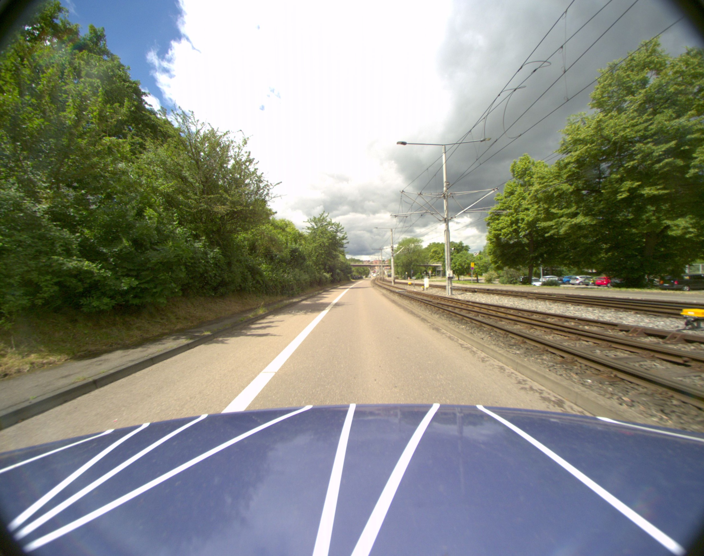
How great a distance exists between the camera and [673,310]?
8073 mm

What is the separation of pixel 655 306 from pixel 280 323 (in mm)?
14107

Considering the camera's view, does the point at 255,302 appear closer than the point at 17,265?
No

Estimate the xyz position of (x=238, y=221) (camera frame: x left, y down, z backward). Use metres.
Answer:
(5.40, -2.79, -11.62)

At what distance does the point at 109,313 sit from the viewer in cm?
613

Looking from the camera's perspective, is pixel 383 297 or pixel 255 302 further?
pixel 383 297

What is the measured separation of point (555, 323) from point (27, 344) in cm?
1278

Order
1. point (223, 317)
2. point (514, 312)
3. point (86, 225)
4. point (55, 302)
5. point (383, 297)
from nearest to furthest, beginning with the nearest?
point (55, 302)
point (86, 225)
point (514, 312)
point (223, 317)
point (383, 297)

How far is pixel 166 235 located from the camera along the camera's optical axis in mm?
8071

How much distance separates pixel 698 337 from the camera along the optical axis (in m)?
5.33

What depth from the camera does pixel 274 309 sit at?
1265cm

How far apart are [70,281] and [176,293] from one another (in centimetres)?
393

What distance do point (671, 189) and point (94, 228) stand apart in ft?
78.4

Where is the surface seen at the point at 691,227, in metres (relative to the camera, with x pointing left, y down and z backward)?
(-17.51, -2.74, -12.81)

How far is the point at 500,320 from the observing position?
848cm

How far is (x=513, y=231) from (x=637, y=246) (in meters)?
8.50

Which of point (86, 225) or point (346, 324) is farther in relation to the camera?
point (346, 324)

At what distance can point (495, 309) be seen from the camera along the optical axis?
33.6 feet

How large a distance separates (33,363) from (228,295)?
322 inches

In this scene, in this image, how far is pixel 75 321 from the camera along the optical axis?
594 centimetres

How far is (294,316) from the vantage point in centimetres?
1110

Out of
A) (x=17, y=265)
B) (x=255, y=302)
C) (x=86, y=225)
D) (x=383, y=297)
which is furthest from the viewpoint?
(x=383, y=297)

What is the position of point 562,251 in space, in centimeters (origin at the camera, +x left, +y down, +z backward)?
(-2293, -323, -2715)
